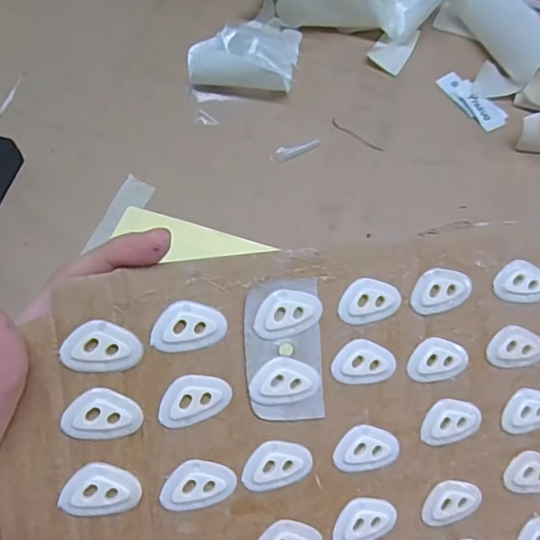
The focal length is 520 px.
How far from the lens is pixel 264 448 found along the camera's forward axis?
0.635ft

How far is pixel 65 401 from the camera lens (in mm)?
180

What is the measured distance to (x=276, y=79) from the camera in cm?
39.6

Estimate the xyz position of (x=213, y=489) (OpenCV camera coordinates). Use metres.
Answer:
(-0.020, 0.079, 0.189)

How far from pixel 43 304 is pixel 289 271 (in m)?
0.089

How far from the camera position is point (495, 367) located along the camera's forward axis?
8.45 inches

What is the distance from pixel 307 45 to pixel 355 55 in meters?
0.042

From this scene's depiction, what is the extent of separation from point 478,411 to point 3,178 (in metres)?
0.333

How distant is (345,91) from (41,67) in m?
0.251

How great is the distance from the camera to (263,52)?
0.432m

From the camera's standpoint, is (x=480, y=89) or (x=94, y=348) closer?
(x=94, y=348)

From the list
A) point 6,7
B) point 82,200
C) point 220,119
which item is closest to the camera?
point 82,200

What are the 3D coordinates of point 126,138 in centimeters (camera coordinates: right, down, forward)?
(-11.1, -10.1, 40.3)

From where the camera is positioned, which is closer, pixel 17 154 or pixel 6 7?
pixel 17 154

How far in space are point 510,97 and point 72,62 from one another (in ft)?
1.183

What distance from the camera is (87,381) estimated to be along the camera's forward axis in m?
0.182

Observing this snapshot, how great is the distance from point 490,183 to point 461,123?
0.195 ft

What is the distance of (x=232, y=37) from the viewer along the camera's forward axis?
433mm

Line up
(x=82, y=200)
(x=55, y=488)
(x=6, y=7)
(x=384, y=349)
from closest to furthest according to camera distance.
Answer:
(x=55, y=488), (x=384, y=349), (x=82, y=200), (x=6, y=7)

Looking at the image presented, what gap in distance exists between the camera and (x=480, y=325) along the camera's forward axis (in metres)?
0.215

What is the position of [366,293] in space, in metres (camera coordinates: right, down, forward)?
(0.038, 0.009, 0.203)

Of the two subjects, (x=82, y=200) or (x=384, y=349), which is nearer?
(x=384, y=349)

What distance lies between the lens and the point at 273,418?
194 mm
